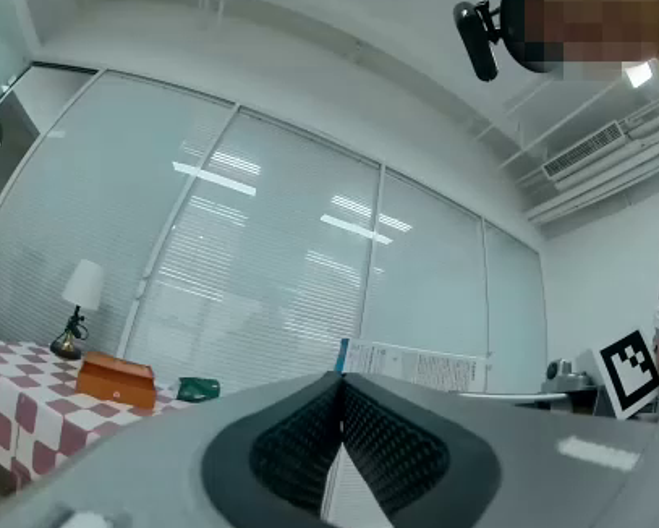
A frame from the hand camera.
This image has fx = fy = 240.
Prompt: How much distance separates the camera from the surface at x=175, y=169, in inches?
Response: Approx. 44.9 in.

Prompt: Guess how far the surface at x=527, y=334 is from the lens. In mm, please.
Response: Approx. 1803 mm.

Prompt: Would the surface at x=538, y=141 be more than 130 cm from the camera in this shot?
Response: Yes.

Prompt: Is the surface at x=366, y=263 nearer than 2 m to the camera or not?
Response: Yes.

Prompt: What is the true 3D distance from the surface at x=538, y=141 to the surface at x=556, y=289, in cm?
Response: Approx. 158.8 cm.

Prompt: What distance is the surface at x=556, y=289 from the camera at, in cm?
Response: Approx. 208.1 cm.

